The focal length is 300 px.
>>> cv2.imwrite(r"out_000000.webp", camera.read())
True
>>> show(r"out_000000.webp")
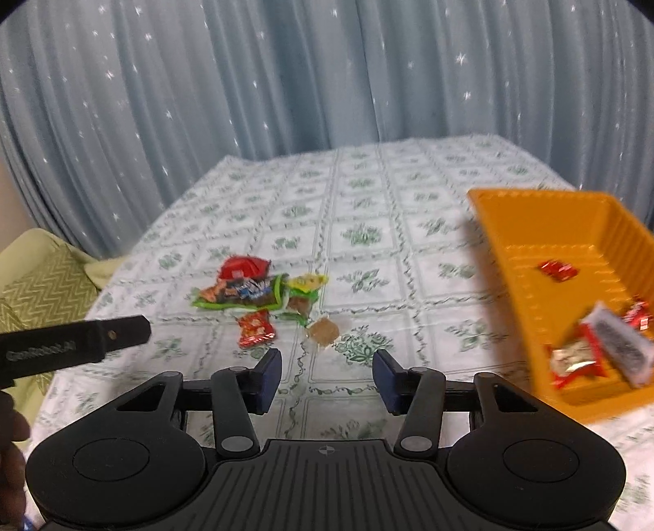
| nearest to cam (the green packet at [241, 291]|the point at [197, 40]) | The green packet at [241, 291] |
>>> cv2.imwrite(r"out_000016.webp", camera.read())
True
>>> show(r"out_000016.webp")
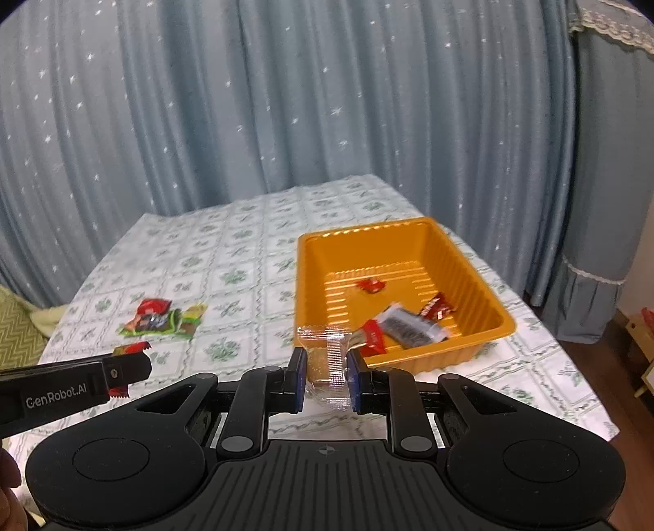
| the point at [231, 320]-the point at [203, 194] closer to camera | The point at [231, 320] |
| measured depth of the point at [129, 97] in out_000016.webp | 672 mm |
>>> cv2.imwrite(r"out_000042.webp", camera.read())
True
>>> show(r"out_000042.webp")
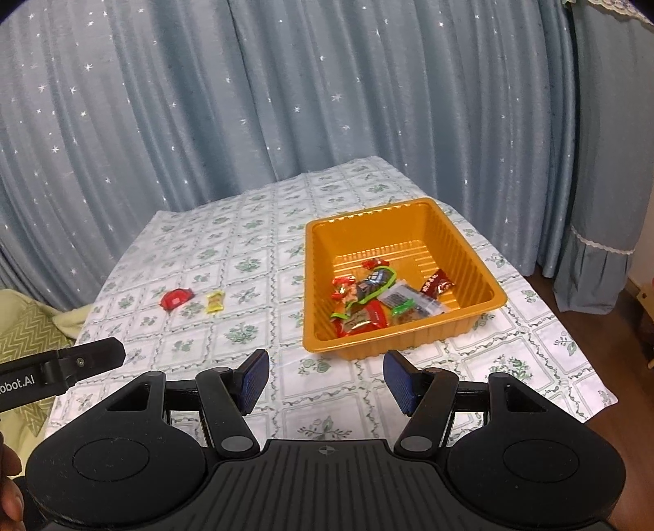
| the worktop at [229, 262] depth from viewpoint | 585 mm |
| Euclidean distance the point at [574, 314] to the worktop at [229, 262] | 1484 mm |
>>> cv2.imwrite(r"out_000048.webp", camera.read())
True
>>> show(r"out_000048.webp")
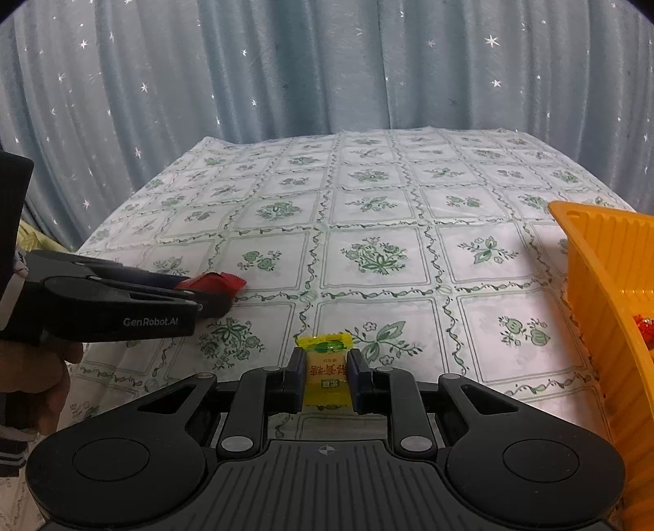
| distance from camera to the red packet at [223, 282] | 223 mm |
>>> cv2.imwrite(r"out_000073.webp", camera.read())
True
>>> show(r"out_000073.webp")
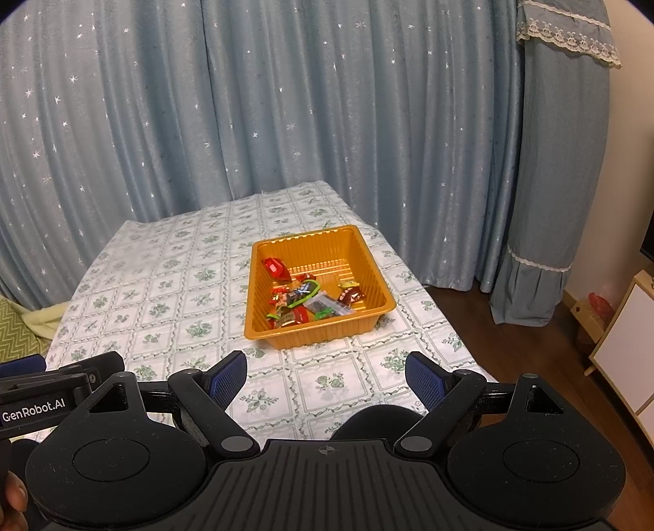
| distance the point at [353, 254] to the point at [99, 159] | 963 mm |
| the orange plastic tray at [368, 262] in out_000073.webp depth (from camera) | 506 mm |
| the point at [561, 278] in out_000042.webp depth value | 1131 mm |
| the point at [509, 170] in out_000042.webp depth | 1068 mm |
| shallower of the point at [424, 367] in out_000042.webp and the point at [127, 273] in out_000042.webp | The point at [424, 367] in out_000042.webp |
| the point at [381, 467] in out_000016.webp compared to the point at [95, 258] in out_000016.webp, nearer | The point at [381, 467] in out_000016.webp |
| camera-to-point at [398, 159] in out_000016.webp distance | 972 mm |
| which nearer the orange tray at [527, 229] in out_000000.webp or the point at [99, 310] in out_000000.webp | The orange tray at [527, 229] in out_000000.webp |
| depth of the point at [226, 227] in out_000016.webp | 712 mm |
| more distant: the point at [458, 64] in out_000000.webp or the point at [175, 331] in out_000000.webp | The point at [458, 64] in out_000000.webp |
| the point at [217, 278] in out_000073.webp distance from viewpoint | 637 mm |
